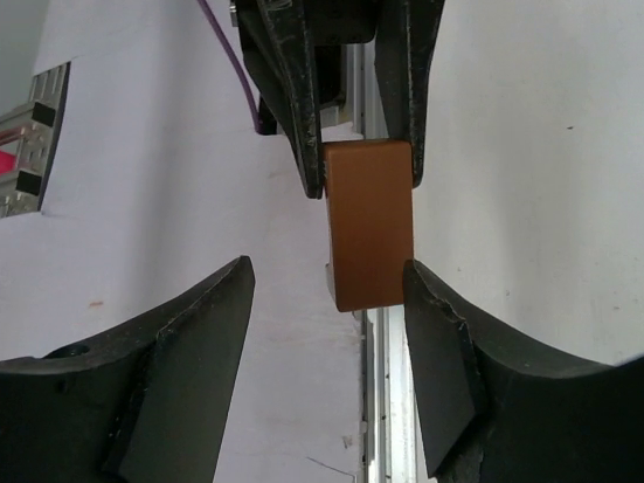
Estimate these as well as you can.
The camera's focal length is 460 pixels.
Prompt: aligned with the brown block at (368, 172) within 0.9 centimeters? Write 1 for yes and 0 for no.
Response: 0

Prompt: depth from camera for the brown block
Response: It's roughly 15.7 centimeters from the lens.

